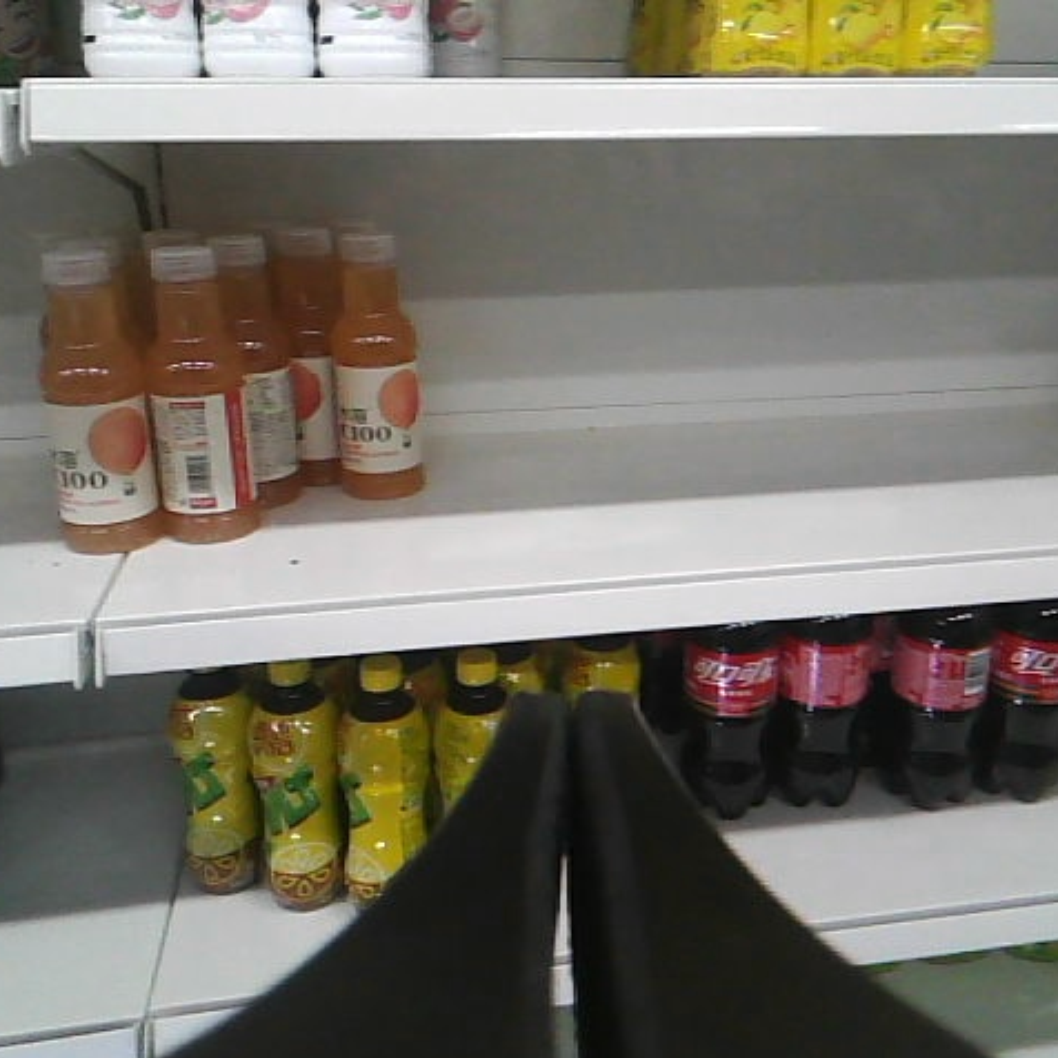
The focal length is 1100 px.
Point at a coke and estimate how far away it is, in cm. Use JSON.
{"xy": [945, 643], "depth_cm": 90.4}
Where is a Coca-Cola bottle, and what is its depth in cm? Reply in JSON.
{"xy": [730, 661], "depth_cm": 89.3}
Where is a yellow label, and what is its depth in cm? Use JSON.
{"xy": [852, 32], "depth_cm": 68.8}
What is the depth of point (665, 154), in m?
0.948
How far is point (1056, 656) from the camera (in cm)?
90.9
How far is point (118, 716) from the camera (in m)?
1.055
